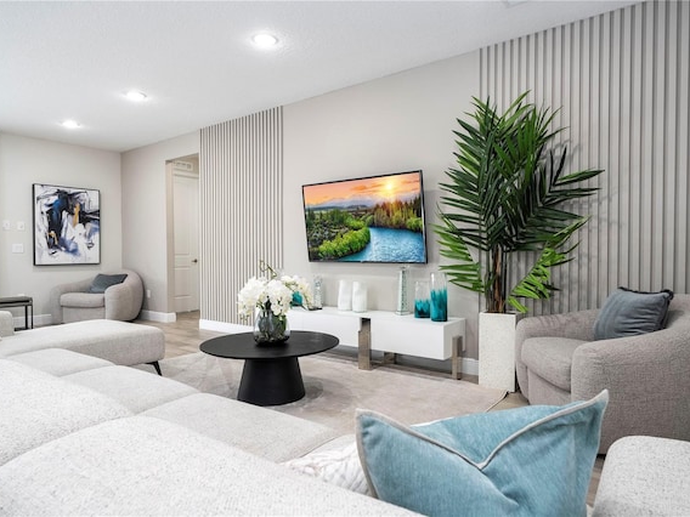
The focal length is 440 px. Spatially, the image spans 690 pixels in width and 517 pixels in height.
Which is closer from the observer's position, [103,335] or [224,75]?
[103,335]

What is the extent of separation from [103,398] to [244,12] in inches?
104

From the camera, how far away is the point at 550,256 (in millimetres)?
2905

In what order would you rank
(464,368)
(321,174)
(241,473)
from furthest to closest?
1. (321,174)
2. (464,368)
3. (241,473)

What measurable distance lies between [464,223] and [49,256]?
5682 millimetres

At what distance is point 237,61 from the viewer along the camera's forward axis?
144 inches

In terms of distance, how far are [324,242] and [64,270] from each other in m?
4.30

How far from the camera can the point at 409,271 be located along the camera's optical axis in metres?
3.89

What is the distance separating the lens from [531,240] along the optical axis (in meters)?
3.08

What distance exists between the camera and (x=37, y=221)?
605 cm

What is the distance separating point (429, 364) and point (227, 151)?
11.4 ft

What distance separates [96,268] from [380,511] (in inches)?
285

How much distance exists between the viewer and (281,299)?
2808 millimetres

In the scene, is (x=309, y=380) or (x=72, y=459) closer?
(x=72, y=459)

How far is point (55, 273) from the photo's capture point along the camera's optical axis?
20.6 ft

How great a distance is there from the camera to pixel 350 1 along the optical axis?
2801mm

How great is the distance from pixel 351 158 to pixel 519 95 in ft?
5.19

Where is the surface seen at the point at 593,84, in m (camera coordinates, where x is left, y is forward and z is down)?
(-1.70, 3.01, -1.19)

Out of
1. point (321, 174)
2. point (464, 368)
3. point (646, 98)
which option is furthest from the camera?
point (321, 174)

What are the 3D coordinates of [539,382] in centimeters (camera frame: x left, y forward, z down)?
(-112, 254, 72)

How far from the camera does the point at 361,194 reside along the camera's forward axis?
159 inches

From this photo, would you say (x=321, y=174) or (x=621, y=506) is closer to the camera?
(x=621, y=506)

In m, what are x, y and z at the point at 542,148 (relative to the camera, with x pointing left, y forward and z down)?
(-1.42, 3.17, -0.79)
